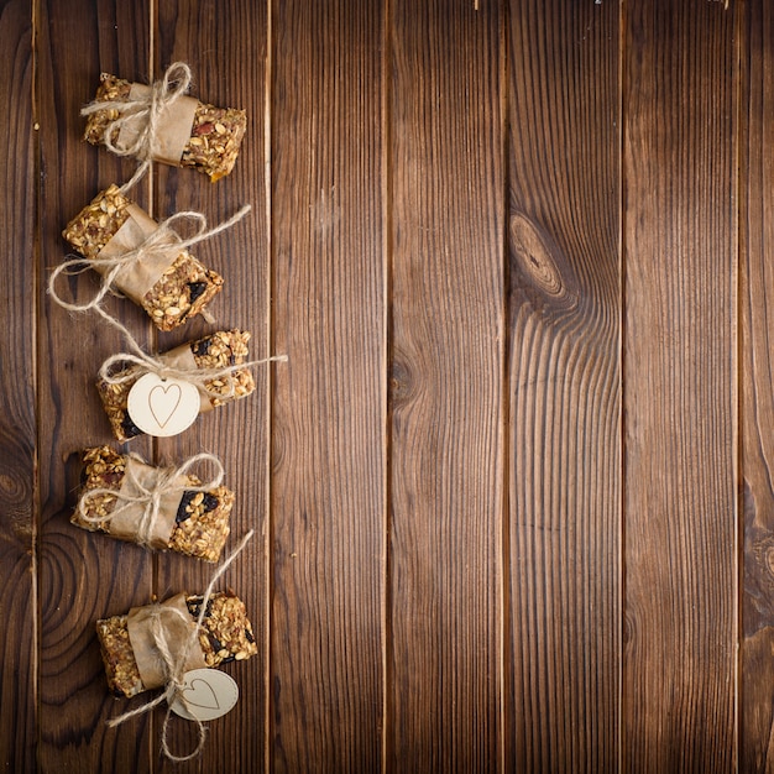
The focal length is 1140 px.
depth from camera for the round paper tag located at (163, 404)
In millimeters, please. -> ~661 mm.
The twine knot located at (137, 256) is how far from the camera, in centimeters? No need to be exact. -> ~65 cm.
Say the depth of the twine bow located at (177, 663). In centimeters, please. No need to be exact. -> ~66 cm.
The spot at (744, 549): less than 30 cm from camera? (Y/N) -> N.
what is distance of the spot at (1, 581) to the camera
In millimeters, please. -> ~682 mm.
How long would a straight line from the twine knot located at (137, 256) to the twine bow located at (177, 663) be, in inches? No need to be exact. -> ~9 in.
